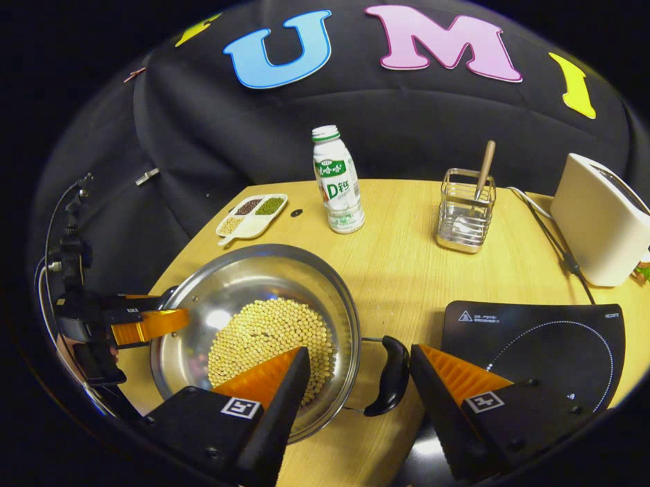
[request] Is the white bottle too wide for a 20 mm grip?
[reply] yes
[request] For the white bottle at (337, 184) to reach the location of the pot at (244, 283), what distances along the camera's left/right, up/down and forward/back are needed? I need it in millimeters.
[reply] 124 mm left, 165 mm down, 46 mm back
